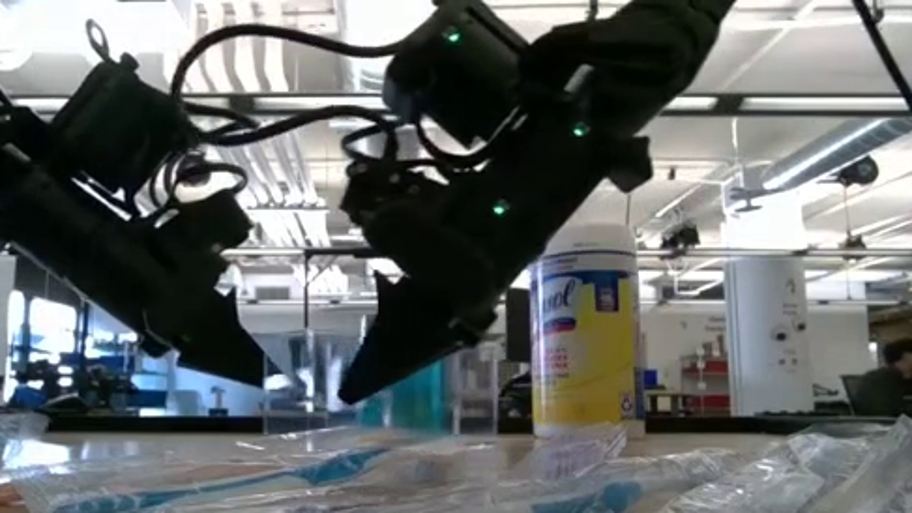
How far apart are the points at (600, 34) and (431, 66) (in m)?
0.087
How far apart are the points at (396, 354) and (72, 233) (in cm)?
21.1
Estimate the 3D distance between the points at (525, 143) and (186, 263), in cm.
19.3
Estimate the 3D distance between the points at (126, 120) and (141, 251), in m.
0.081
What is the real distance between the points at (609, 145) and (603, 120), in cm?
1.3
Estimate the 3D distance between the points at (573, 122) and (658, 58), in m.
0.053
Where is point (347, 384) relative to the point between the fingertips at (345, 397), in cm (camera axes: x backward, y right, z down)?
0.6, 0.1, -0.8
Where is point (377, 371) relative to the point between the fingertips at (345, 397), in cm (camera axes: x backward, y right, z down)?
1.4, 1.9, -1.6
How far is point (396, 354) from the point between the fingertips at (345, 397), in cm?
4.3
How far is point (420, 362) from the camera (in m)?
0.333
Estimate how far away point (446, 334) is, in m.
0.315
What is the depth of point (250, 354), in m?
0.408
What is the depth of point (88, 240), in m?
0.373
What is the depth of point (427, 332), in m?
0.333
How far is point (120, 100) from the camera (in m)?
0.377
